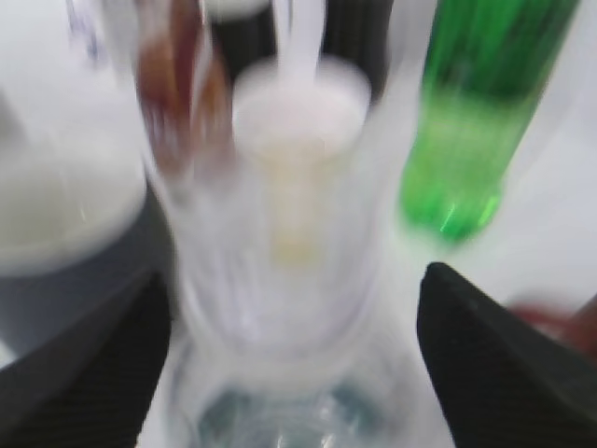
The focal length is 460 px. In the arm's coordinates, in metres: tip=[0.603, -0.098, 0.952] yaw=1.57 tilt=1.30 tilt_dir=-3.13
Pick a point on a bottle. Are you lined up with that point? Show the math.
Bottle: at (281, 234)
Going straight down, the gripper lands: below the picture
Gap right in the picture ≈ -0.012 m
Gap up in the picture ≈ 0.156 m
Picture right, in the arm's axes = (cos(yaw), sin(yaw)) = (cos(1.57), sin(1.57)) = (0.001, 1.000)
Picture up, in the arm's axes = (-sin(yaw), cos(yaw)) = (-1.000, 0.001)
Move = gap right × picture right + gap up × picture up = -0.012 × (0.001, 1.000) + 0.156 × (-1.000, 0.001) = (-0.156, -0.012) m
Target = tip + move = (0.603, -0.098) + (-0.156, -0.012) = (0.447, -0.110) m
Length of the move = √((-0.156)² + (-0.012)²) = 0.156 m
Lined up (within 0.02 m)? 0.156 ≥ 0.02, so no
